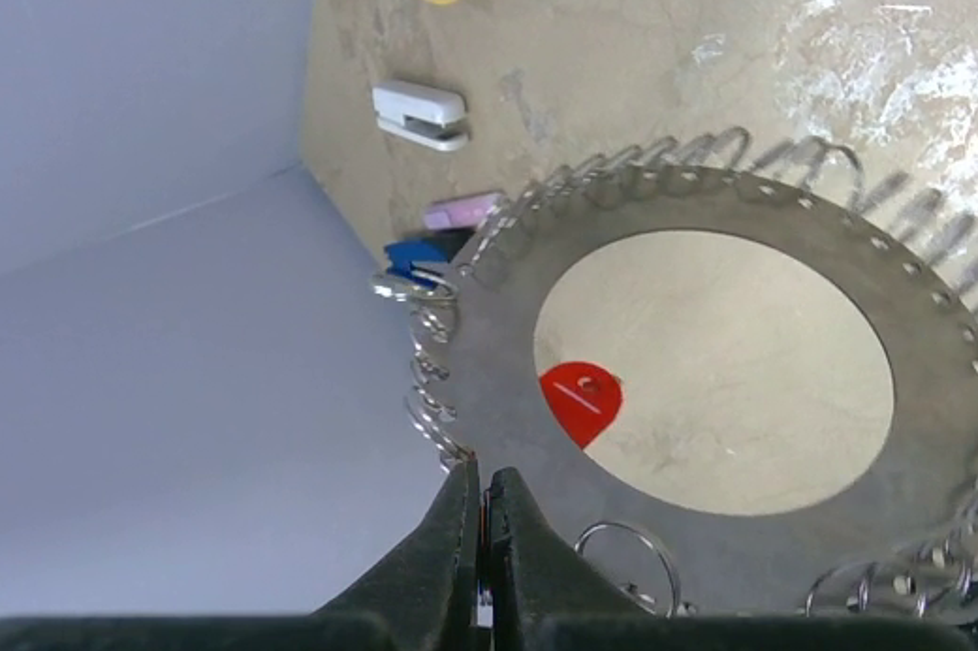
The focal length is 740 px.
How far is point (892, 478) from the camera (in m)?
0.161
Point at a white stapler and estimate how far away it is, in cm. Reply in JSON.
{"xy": [422, 115], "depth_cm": 60.0}
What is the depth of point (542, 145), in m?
0.553
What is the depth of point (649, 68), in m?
0.445
